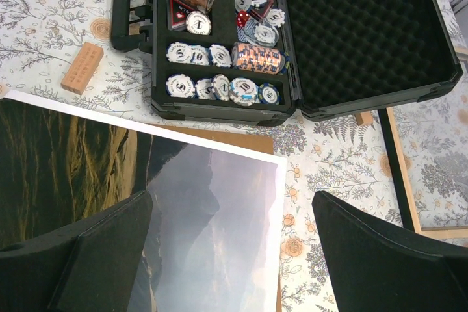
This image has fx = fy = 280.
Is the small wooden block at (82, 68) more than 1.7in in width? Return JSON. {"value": false}
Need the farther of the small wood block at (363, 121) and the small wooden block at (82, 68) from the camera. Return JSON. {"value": "small wood block"}
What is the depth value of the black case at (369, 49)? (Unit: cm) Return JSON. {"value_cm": 41.5}
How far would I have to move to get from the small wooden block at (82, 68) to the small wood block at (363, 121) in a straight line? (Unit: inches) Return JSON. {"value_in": 18.4}
